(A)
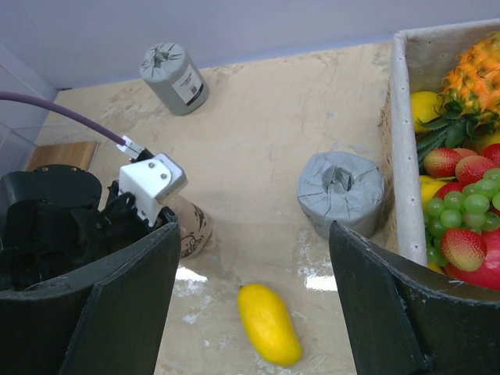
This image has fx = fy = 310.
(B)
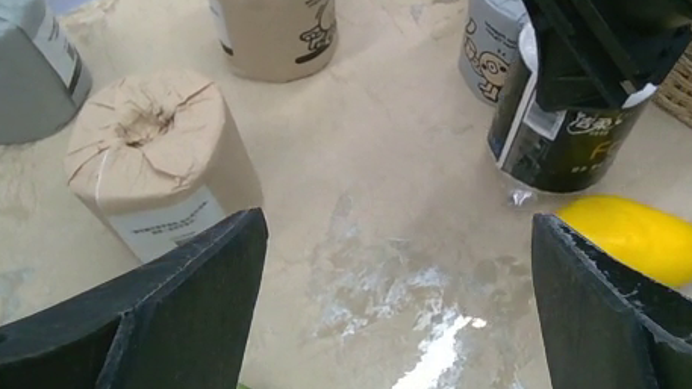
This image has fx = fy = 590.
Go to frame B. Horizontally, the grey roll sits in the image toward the left.
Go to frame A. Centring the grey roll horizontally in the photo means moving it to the left.
